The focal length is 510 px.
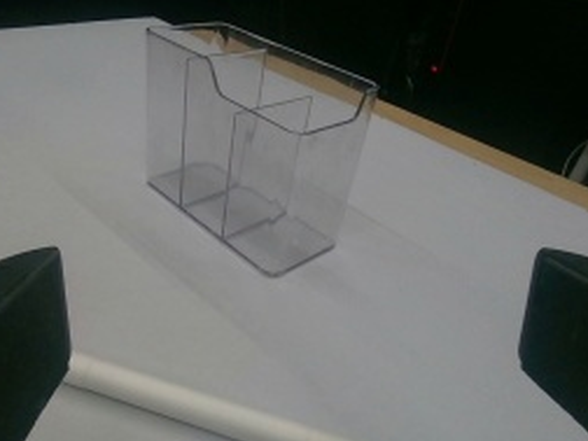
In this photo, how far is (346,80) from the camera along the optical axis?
0.913 ft

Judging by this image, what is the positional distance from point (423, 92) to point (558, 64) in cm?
58.8

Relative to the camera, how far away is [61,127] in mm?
392

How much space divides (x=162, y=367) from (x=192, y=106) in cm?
14.4

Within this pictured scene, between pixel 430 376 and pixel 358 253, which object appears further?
pixel 358 253

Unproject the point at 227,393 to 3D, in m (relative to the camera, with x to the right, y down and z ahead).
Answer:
(-0.028, 0.073, 0.210)

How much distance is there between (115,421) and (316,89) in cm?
20.2

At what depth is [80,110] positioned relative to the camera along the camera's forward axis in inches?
16.81

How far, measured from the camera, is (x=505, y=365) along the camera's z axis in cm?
25.9

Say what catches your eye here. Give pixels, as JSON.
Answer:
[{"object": "clear organizer", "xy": [253, 141]}]

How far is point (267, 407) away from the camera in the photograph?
208 millimetres

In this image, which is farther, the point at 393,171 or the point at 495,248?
the point at 393,171

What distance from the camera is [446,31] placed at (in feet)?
7.007

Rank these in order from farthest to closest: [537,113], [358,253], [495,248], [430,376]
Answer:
[537,113], [495,248], [358,253], [430,376]

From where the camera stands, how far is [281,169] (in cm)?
24.6

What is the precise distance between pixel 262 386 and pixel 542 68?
1.901 metres

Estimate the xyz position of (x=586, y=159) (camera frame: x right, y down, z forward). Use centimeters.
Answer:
(87.9, -18.2, 163.7)

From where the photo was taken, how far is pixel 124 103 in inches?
18.01
